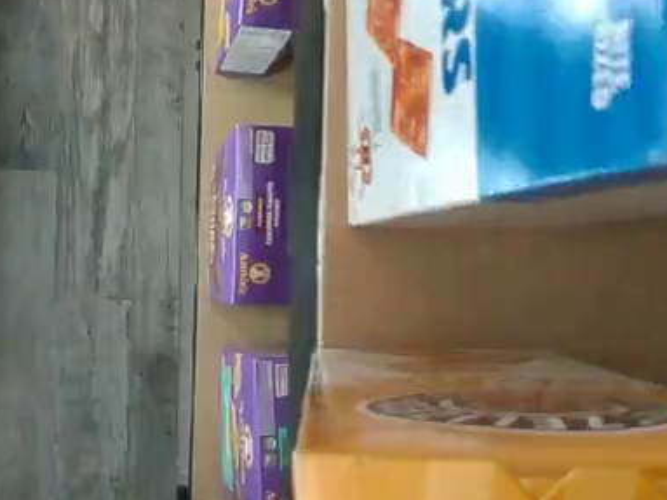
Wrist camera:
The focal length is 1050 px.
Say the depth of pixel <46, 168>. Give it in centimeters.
103.5

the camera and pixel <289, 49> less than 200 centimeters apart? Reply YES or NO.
YES

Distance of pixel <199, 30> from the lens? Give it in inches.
42.1

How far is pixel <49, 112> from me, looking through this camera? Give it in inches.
40.9

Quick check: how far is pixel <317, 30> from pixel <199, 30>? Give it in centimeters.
71.9

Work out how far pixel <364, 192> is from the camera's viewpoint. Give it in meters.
0.327

